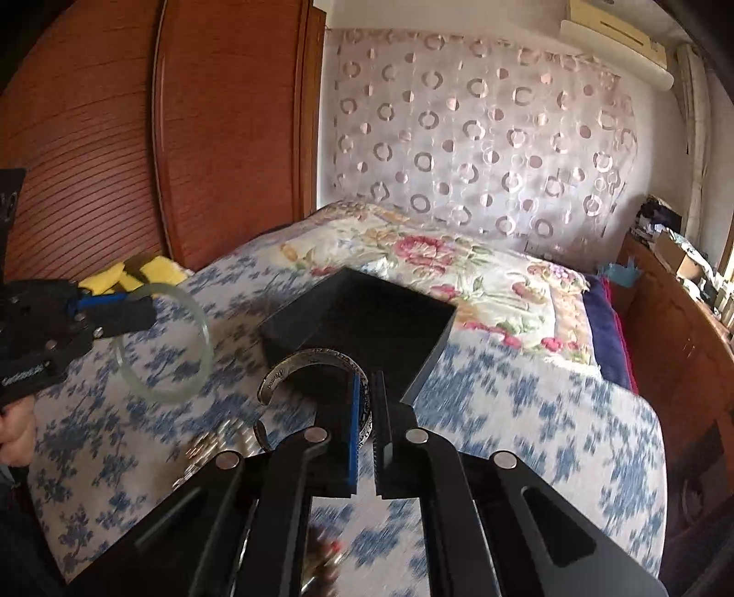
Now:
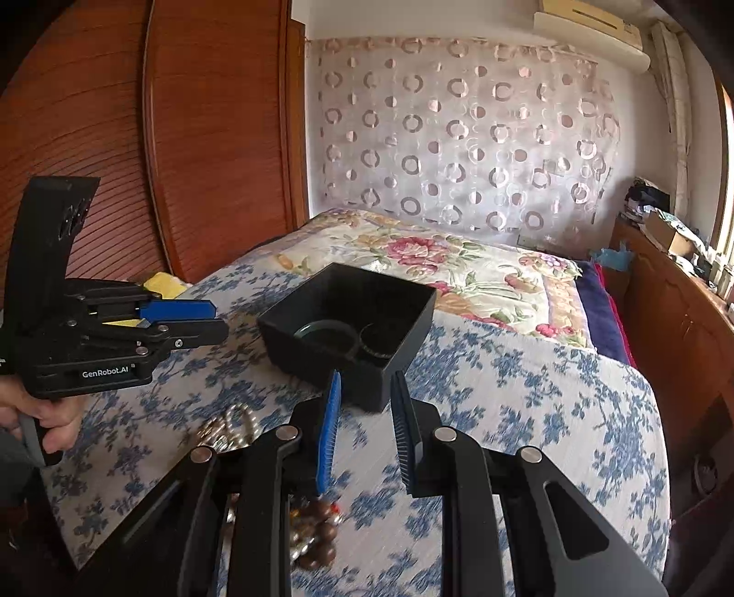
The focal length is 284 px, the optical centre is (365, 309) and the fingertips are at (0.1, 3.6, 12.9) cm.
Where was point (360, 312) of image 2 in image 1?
[368, 324]
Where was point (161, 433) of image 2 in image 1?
[148, 444]
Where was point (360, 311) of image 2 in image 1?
[368, 322]
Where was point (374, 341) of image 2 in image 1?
[382, 358]
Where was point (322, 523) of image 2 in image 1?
[322, 565]
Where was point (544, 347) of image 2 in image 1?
[560, 374]
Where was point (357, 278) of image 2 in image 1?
[369, 287]
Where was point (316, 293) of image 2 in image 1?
[323, 299]
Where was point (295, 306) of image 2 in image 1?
[300, 312]
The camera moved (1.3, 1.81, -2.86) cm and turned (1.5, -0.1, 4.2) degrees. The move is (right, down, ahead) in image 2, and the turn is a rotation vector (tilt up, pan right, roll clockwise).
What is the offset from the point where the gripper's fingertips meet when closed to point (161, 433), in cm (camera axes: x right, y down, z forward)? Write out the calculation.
Same point in image 1: (148, 444)
Lens distortion: too large to triangulate
Estimated depth ≈ 19.1 cm
Right of the camera ≈ -18.7 cm
Down from the camera ≈ 11.3 cm
Offset = (right, down, depth) - fingertips = (-18.7, 11.3, 19.1) - (0.1, 3.6, 12.9) = (-18.8, 7.7, 6.2) cm
Between the fingers? no
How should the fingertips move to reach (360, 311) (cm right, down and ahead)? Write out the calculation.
Same point in image 1: (368, 322)
Lens distortion: small
Corrected for the turn = (368, 322) rotated by (-1.5, 0.1, -4.2) degrees = (370, 329)
Parallax in y = 329 - 311 = 18 px
Pixels from centre = 329 - 309 = 20 px
Depth = (focal length · move down - pixels from centre · move ahead) / parallax = (284 · 1.81 - 20 · (-2.86)) / 18 = (514.04 - (-57.2)) / 18 = 571.24 / 18 = 31.7 cm
Right of the camera = (x - centre x) · depth / focal length = (360 - 365) · 31.7 / 284 = -0.6 cm
Down from the camera = (y - centre y) · depth / focal length = (311 - 309) · 31.7 / 284 = 0.2 cm
Offset = (right, down, depth) - fingertips = (-0.6, 0.2, 31.7) - (0.1, 3.6, 12.9) = (-0.7, -3.4, 18.8) cm
Between the fingers? no
